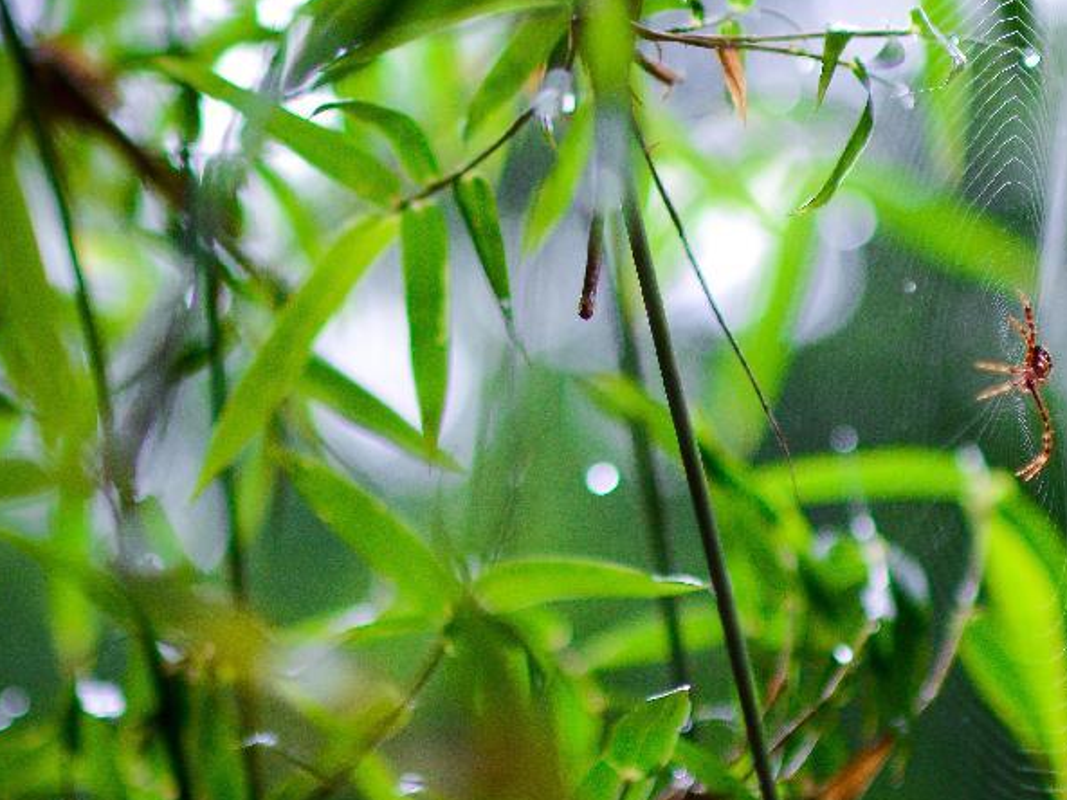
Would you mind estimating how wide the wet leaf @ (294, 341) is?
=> 0.9cm.
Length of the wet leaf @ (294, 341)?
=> 6.3cm.
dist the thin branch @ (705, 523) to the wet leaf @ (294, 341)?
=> 8.6cm.
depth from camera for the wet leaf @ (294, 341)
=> 28.5cm.
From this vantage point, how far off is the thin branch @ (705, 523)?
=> 26.4cm.
